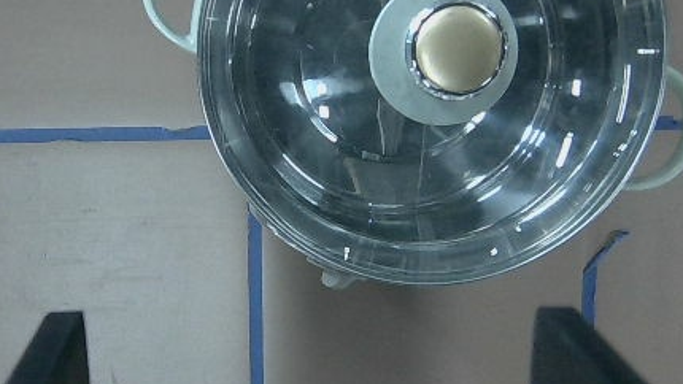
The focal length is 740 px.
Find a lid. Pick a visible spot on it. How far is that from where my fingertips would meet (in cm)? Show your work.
Where the fingertips would meet: at (307, 329), depth ≈ 15.9 cm
Lid: at (434, 18), depth ≈ 32.0 cm
Forward = object depth − fingertip depth = 32.0 − 15.9 = 16.1 cm
Right of the fingertips ≈ 6.6 cm
Down from the fingertips ≈ -9.5 cm
Distance = √(forward² + right² + down²) = √(16.1² + 6.6² + (-9.5)²) = 19.8 cm
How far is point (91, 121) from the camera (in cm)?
52.0
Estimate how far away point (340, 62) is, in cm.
45.1
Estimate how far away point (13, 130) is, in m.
0.521
